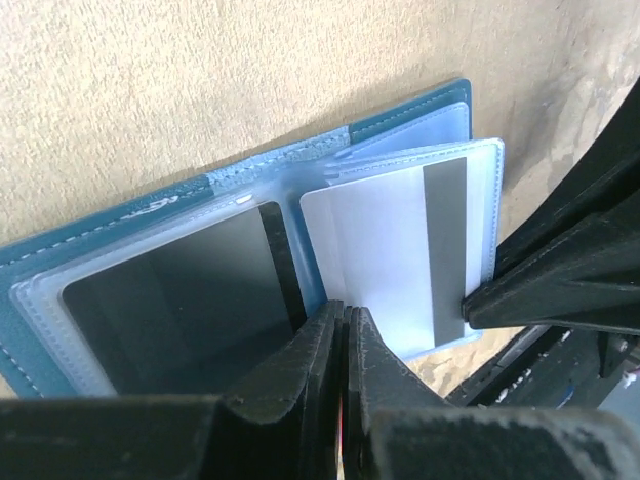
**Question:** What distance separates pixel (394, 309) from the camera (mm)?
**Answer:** 151mm

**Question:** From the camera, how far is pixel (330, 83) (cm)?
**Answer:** 13.1cm

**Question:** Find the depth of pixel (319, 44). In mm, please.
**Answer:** 125mm

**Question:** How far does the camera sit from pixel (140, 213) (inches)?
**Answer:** 4.4in

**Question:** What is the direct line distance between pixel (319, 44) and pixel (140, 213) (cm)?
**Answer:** 6.6cm

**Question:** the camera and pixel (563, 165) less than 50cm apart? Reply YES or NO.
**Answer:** YES

